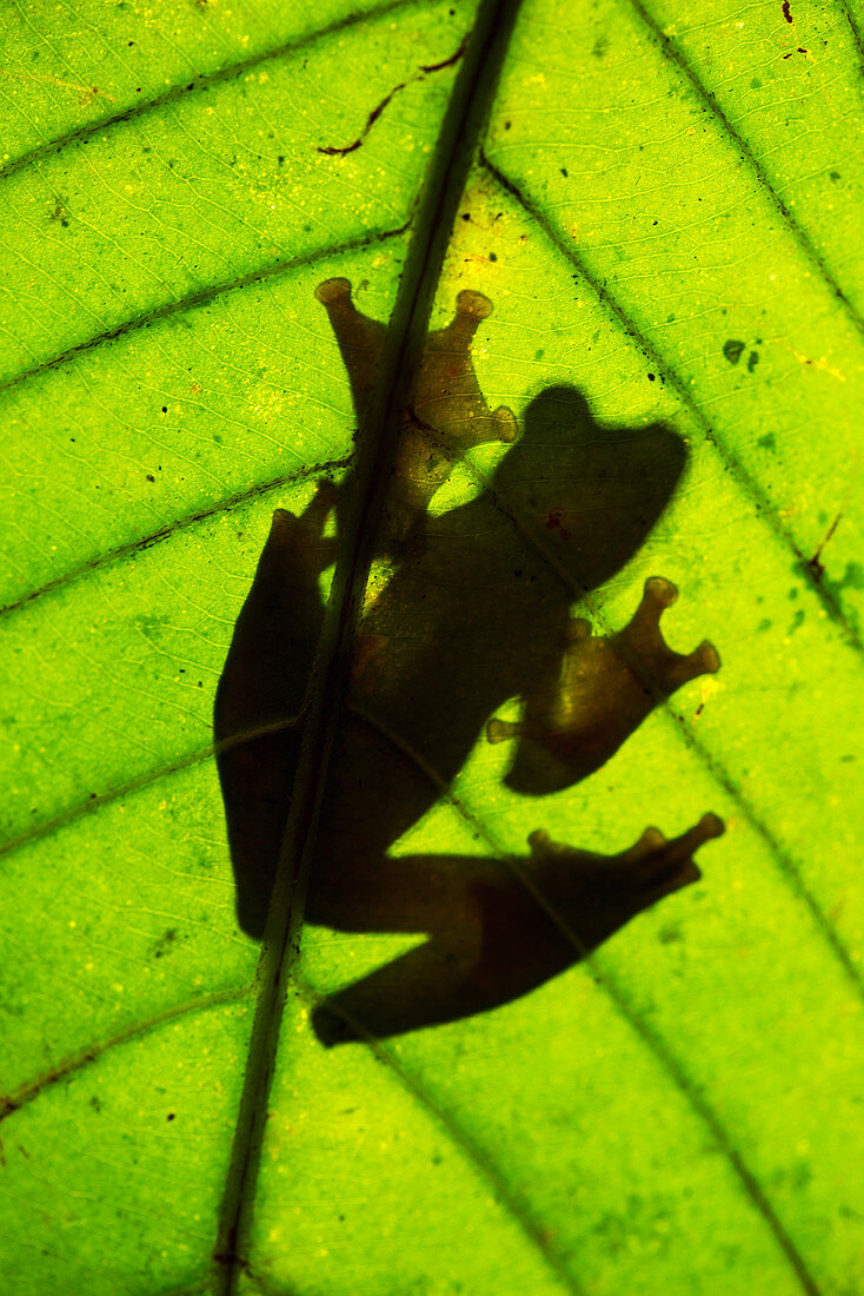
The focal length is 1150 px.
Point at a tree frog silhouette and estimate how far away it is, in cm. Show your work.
Location: (453, 688)
Edge pixels: (412, 1025), (490, 305)
Apparent size = √((490 − 412)² + (1025 − 305)²) = 724 px
True size ≈ 5.0 cm
Depth = focal length × true size / apparent size = 1150 × 5.0 / 724 = 7.9 cm
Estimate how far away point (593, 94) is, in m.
0.078
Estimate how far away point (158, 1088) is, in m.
0.081
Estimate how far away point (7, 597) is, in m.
0.081
